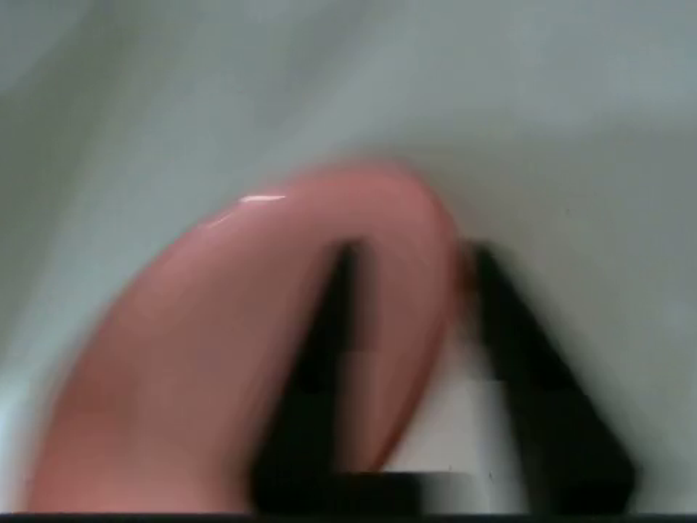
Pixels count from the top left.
Query: Quick check: how far is the spot at <288, 69> from the spot at <651, 247>, in cm? Tell me briefly.
Result: Just about 21.7 cm.
Query: Quick check: how far is the spot at <598, 179> from the spot at <359, 53>, in cm? Tell me briefly.
Result: Just about 15.3 cm.
Query: Quick check: how far is the spot at <458, 202> from the spot at <137, 301>, in cm? Tell me briefly.
Result: Just about 13.7 cm.
Query: How far away from the viewer does the spot at <288, 69> sit, in cm? Tell me briefly.
Result: Estimated at 27.6 cm.
Query: Between the spot at <359, 53> and the spot at <651, 247>, which is at greater depth? Tell me briefly.
Result: The spot at <359, 53> is the farther one.
Query: How far back from the lens is the spot at <137, 301>, in cm? Tell me briefly.
Result: Depth: 20.3 cm.
Query: Depth to the spot at <598, 179>, please. Answer in cm. Tell me briefly.
Result: Roughly 15.2 cm from the viewpoint.
Query: Along the viewing direction, how far away is the spot at <138, 146>, in cm? Tell me briefly.
Result: Approximately 30.0 cm.
